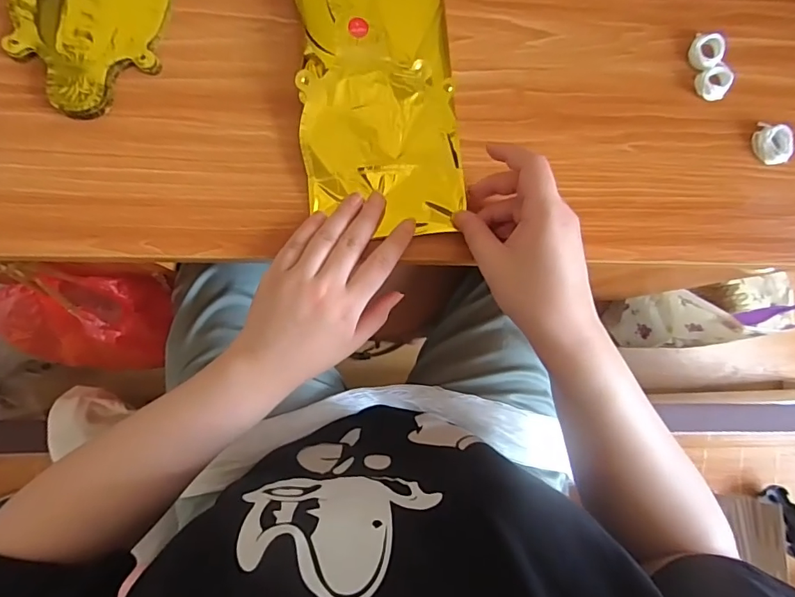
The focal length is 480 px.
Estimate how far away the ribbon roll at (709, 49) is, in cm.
42.2
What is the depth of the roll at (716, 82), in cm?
42.1
